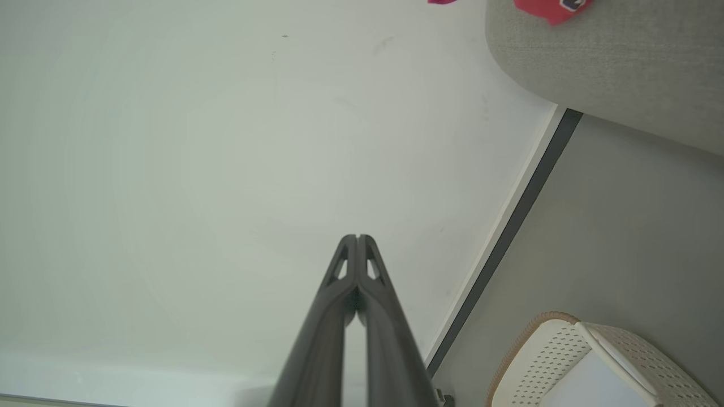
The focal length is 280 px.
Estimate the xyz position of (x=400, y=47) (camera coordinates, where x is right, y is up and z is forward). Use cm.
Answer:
(6.9, 30.7, 46.8)

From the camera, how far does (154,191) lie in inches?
22.56

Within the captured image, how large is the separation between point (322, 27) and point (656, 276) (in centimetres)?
65.3

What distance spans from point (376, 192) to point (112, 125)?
0.52 meters

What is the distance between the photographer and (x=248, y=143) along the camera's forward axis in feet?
1.76

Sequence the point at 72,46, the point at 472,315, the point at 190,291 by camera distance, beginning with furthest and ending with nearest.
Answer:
1. the point at 472,315
2. the point at 190,291
3. the point at 72,46

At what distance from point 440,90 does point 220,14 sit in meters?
0.39

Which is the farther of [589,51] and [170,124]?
[170,124]

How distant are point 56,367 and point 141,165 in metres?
0.85

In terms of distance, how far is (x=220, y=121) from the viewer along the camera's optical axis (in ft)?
1.68

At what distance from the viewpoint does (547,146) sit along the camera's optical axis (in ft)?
1.86

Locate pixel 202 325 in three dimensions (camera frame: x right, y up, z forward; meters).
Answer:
(-0.455, -0.289, 0.784)

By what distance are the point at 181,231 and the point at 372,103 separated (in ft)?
1.67

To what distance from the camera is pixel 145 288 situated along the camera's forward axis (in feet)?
2.30

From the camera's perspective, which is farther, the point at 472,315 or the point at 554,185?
the point at 472,315

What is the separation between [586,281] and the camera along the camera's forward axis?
1.646ft

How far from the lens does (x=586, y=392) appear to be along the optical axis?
0.41m

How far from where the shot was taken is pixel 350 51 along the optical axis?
469 millimetres

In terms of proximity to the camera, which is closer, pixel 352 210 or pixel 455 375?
pixel 352 210

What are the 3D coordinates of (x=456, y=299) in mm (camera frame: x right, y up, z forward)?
(274, -212, 782)

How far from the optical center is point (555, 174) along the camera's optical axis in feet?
1.99

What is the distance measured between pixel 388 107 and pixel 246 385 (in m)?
1.00

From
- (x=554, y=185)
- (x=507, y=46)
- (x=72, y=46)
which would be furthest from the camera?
(x=554, y=185)
